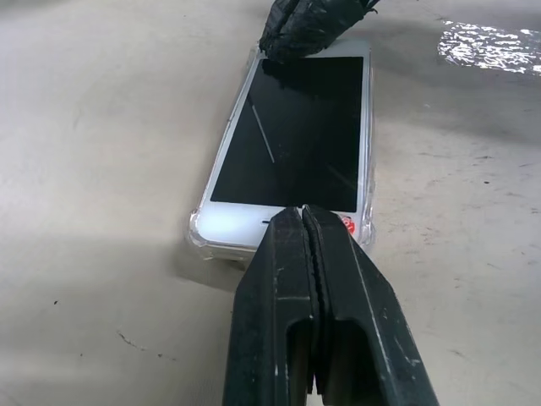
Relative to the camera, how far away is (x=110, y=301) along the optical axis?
10.5cm

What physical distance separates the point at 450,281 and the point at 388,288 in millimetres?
57

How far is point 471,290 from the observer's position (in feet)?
0.349

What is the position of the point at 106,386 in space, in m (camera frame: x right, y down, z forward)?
(-0.045, 0.051, 0.091)

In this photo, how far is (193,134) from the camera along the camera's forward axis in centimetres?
14.6

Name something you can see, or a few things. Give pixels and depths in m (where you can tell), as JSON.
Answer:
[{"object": "clear plastic phone case", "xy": [193, 230]}, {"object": "white smartphone", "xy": [291, 140], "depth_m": 0.135}]

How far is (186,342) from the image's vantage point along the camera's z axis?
0.098 m

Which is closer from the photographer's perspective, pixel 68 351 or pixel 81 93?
pixel 68 351

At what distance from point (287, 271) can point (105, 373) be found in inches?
2.64

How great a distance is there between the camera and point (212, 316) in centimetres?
10.2

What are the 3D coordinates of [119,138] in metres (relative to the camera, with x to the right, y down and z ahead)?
(-0.066, -0.029, 0.146)

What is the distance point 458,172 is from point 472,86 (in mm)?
60

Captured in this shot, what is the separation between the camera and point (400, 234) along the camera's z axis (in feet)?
0.385

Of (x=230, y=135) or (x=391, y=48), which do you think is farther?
(x=391, y=48)

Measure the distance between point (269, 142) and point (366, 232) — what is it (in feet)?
0.170

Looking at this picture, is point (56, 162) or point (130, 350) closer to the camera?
point (130, 350)

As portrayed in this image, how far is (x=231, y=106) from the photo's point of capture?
155mm

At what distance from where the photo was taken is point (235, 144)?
13.7 centimetres
